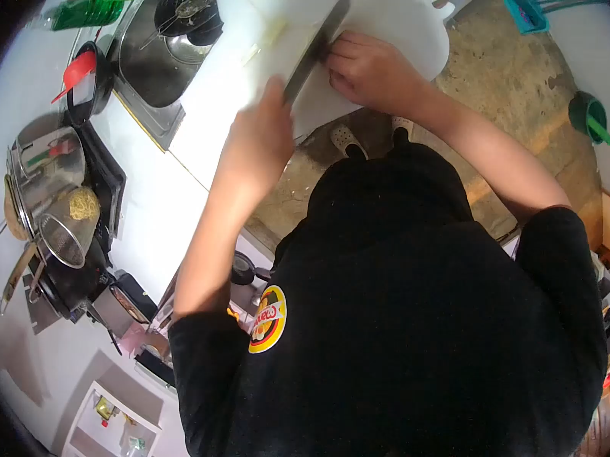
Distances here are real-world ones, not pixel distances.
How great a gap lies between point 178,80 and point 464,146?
0.653 m

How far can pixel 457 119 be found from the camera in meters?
0.182

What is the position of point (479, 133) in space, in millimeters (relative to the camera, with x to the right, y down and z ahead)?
(174, -98, 176)

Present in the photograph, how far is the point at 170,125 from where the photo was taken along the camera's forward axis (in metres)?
0.334

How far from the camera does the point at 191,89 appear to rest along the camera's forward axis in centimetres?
28.3

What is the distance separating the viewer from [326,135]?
1.101m

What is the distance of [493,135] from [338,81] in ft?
0.586

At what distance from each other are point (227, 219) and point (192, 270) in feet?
0.262

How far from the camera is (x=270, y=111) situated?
199 millimetres

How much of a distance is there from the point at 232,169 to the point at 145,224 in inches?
17.12

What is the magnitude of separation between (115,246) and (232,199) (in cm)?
67.9

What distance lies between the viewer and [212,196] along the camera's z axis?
220 millimetres

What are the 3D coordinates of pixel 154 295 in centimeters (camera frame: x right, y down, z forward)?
(-52.2, 22.5, 66.4)

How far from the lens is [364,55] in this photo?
171 millimetres

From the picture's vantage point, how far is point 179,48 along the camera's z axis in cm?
37.0

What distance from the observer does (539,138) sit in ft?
2.235

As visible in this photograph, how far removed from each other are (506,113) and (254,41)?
127.8 centimetres

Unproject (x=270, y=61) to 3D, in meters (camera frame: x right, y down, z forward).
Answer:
(-0.048, -0.211, 0.241)
